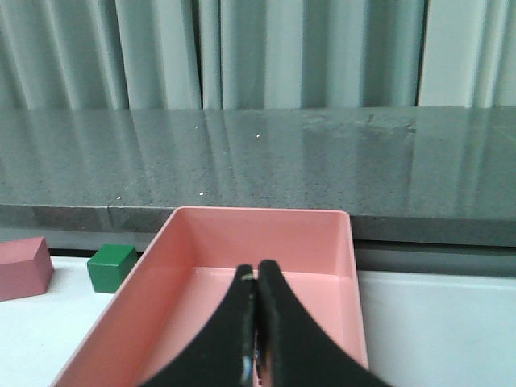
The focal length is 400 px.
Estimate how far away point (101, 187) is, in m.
0.657
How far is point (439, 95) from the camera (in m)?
1.077
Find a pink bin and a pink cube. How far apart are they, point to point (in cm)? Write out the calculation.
Pink bin: at (176, 285), depth ≈ 53.4 cm
Pink cube: at (26, 264), depth ≈ 54.1 cm
Offset in the image plane ≈ 20.5 cm
Depth offset = 54.1 - 53.4 = 0.7 cm
Straight-line distance = √(offset in the image plane² + depth offset²) = √(20.5² + 0.7²) = 20.5 cm
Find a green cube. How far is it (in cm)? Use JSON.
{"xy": [114, 261], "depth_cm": 54.6}
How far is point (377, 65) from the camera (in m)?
1.099
